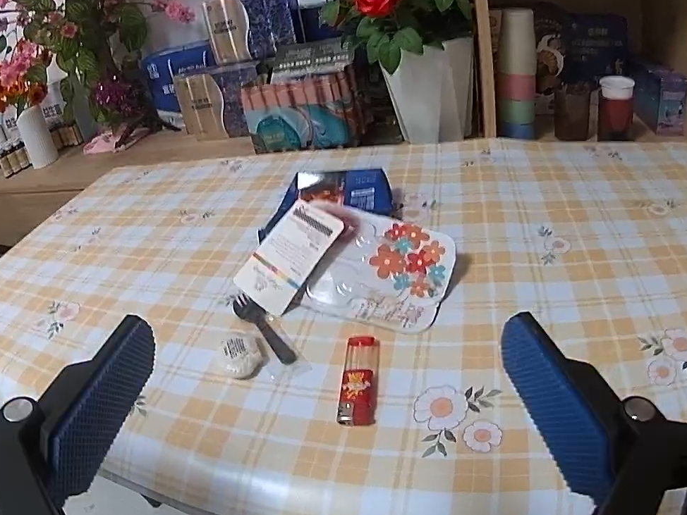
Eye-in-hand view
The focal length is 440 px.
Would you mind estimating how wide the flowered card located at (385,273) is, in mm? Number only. 117
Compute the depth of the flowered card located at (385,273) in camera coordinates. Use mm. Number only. 394
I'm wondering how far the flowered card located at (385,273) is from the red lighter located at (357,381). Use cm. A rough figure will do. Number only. 12
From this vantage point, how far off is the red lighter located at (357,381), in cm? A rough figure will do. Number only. 30
